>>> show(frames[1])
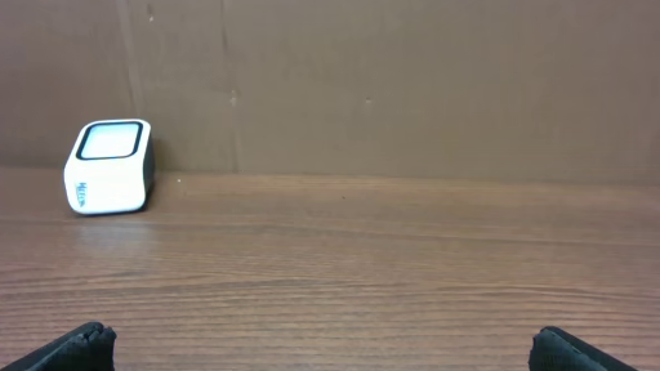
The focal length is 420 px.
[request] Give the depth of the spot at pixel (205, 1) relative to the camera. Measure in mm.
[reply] Roughly 551 mm from the viewpoint.
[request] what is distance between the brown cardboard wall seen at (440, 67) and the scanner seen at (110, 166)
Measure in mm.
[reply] roughly 440 mm
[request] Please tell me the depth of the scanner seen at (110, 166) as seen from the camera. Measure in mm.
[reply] Looks like 501 mm.
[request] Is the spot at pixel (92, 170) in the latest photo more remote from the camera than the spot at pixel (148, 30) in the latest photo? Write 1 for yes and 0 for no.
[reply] 0
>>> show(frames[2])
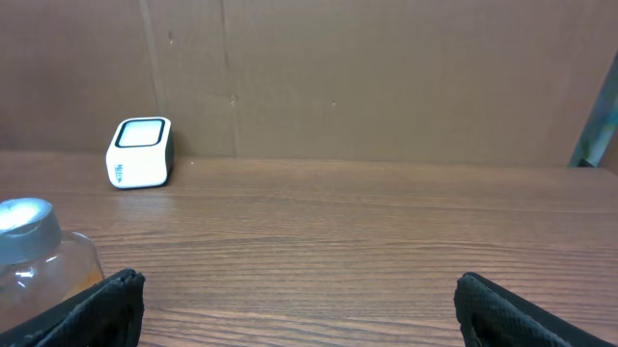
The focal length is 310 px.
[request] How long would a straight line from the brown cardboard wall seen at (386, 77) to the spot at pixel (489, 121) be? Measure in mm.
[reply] About 214 mm.
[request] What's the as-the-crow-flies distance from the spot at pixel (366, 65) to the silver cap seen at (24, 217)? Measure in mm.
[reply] It's about 515 mm.
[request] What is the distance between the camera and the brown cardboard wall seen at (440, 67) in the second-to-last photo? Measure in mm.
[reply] It's about 567 mm away.
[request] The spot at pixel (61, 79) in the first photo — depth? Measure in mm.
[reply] Roughly 609 mm from the viewpoint.
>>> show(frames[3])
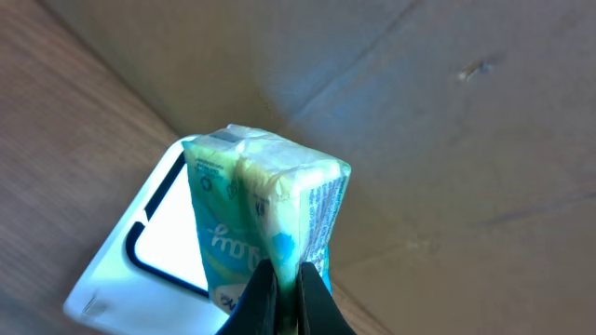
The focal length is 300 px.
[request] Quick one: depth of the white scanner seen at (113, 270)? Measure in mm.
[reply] Looks like 161 mm.
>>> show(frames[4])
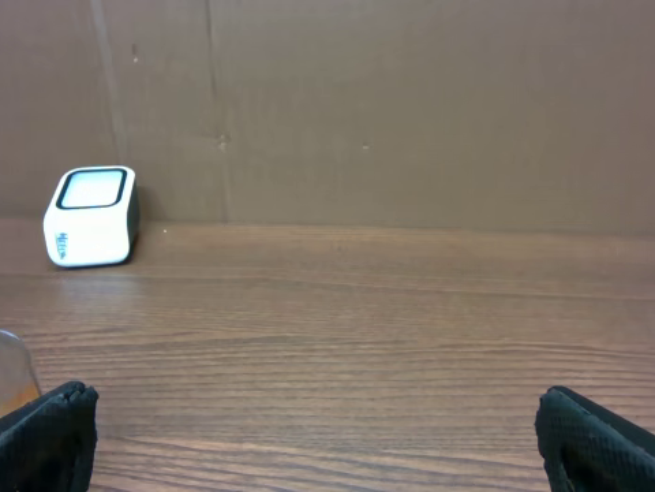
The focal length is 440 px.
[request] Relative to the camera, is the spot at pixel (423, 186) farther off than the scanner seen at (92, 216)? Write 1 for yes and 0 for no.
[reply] 1
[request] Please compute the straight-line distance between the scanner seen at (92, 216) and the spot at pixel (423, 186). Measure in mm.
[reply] approx 416 mm
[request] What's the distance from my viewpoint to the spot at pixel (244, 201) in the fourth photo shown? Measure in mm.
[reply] Depth: 634 mm.
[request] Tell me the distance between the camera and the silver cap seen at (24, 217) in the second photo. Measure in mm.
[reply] Roughly 167 mm from the viewpoint.
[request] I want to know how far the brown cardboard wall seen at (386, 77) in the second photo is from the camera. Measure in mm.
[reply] I'd say 564 mm.
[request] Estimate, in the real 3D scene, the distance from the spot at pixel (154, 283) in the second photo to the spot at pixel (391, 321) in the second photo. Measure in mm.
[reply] Around 247 mm, point to point.
